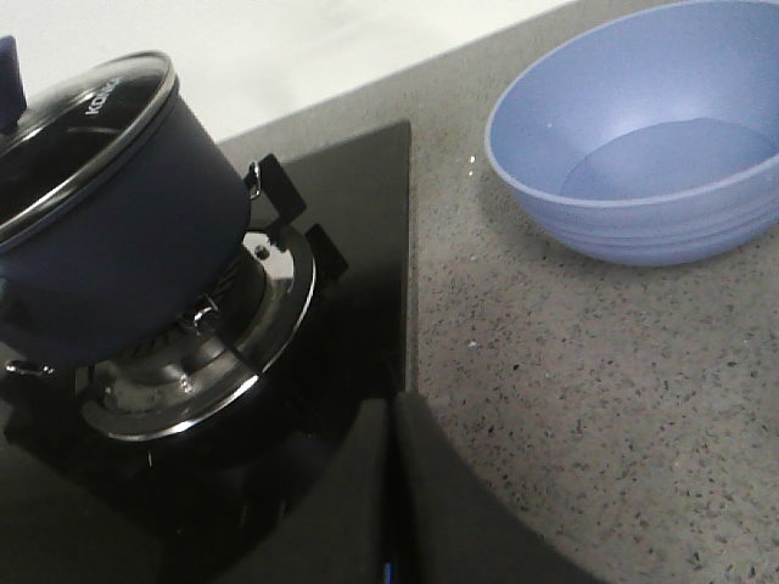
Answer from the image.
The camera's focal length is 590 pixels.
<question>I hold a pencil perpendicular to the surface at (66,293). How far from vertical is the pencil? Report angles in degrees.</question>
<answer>89</answer>
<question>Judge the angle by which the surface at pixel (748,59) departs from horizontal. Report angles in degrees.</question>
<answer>77</answer>
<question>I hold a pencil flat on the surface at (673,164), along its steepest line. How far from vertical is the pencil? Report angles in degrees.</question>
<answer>86</answer>
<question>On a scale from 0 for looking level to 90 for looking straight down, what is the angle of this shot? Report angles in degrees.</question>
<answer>41</answer>
